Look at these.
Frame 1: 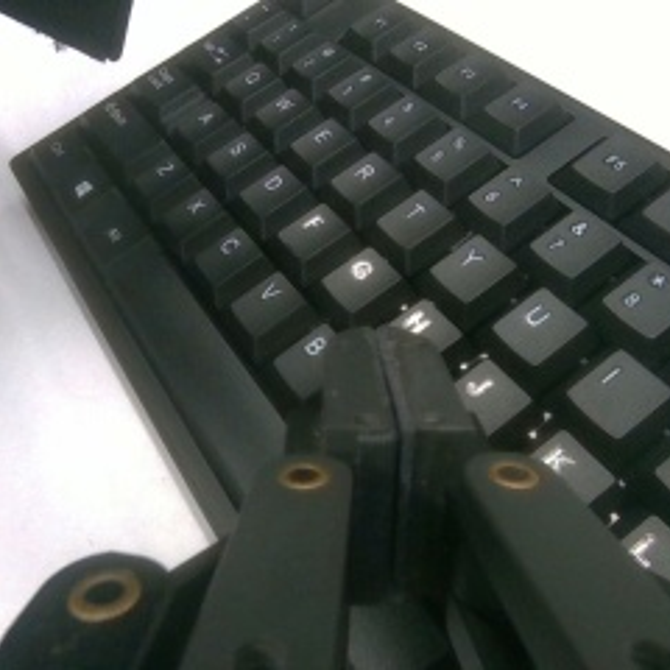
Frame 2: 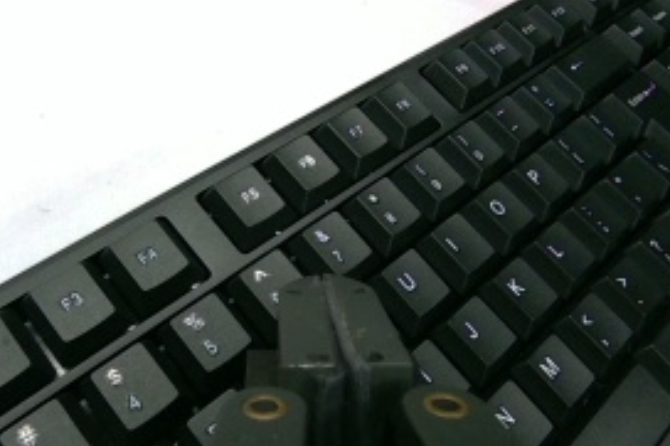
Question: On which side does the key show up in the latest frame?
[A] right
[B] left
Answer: [B]

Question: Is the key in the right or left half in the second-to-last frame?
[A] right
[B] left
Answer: [A]

